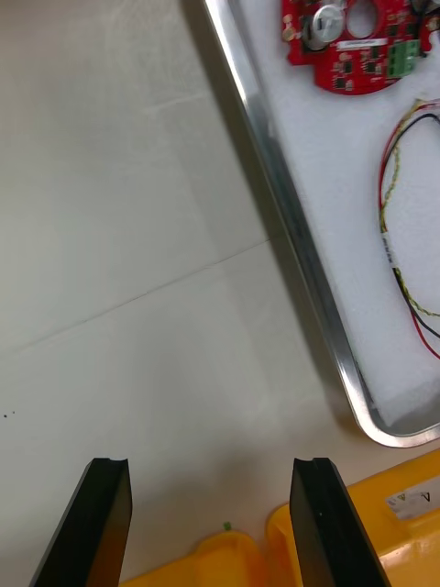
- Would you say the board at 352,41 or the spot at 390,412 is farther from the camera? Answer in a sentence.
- The spot at 390,412 is farther.
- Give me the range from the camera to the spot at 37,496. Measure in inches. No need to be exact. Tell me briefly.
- About 10 inches from the camera.
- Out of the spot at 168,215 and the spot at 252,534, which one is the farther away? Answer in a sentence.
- I think the spot at 252,534.
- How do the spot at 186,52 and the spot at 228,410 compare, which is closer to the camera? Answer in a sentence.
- The spot at 186,52 is closer to the camera.
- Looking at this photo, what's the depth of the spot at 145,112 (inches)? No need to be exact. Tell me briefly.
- Estimated at 8 inches.
